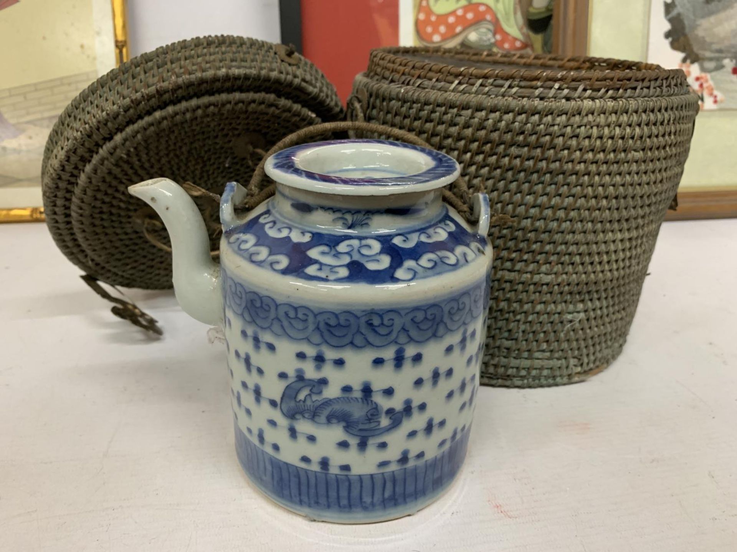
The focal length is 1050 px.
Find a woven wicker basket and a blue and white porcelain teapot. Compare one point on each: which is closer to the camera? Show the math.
Woven wicker basket: pixel (549, 186), depth ≈ 54.2 cm
Blue and white porcelain teapot: pixel (344, 322), depth ≈ 44.8 cm
Depths: 44.8 < 54.2
Closer to the camera: blue and white porcelain teapot
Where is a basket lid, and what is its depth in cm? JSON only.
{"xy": [169, 140], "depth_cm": 57.3}
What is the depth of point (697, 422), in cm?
56.5
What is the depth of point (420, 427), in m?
0.47
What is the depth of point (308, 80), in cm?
58.0
